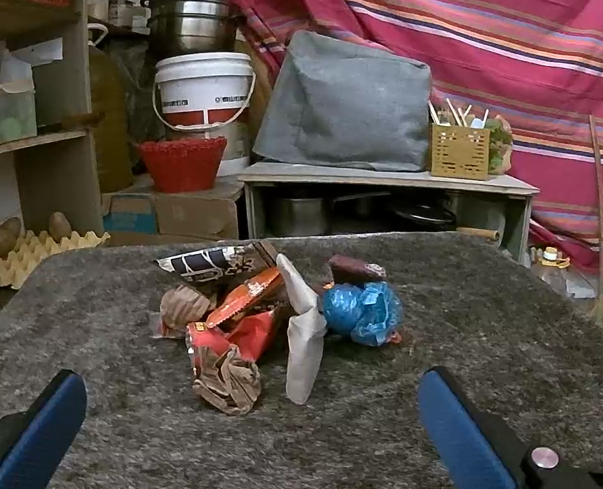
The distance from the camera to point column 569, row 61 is 1.116 metres.
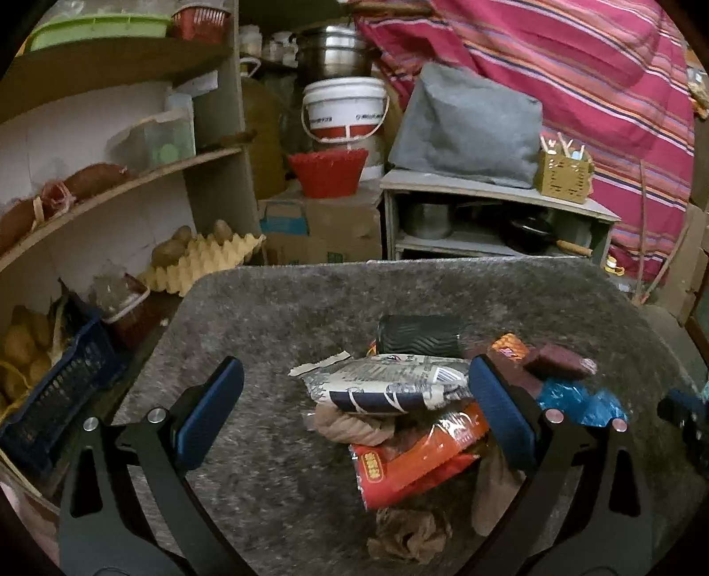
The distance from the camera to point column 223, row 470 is 0.163 metres.
